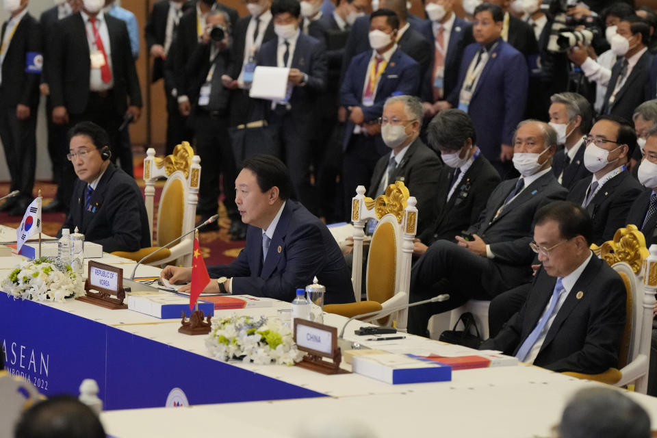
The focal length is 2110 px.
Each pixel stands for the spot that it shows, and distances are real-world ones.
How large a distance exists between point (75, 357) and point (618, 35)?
6.02m

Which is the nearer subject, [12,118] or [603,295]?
[603,295]

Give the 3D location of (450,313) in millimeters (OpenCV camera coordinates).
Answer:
(556, 432, 9609)

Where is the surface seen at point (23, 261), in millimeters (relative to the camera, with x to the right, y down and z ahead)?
(-1034, 143, 7152)

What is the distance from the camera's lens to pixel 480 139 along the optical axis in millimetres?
12789

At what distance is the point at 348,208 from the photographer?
13.5 m

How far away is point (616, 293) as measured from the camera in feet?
21.1

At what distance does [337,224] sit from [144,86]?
11.4 metres

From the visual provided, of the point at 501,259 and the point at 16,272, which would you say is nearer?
the point at 16,272

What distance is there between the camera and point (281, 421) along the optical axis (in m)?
4.43

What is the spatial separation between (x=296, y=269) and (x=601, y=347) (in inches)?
61.1

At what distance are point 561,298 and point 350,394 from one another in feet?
6.24

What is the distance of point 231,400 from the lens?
5.40m

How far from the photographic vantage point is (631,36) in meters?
11.8

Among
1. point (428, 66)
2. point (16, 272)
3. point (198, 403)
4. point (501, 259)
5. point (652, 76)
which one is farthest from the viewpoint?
point (428, 66)

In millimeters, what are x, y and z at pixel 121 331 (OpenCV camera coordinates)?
(-603, 328, 6148)

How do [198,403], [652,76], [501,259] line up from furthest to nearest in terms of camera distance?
[652,76]
[501,259]
[198,403]

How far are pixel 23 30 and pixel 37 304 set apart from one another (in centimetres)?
910

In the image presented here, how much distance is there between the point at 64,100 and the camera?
607 inches

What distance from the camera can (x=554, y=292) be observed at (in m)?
6.76

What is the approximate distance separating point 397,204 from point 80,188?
213 centimetres

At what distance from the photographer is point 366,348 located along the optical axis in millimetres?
5742

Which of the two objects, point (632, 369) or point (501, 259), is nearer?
point (632, 369)
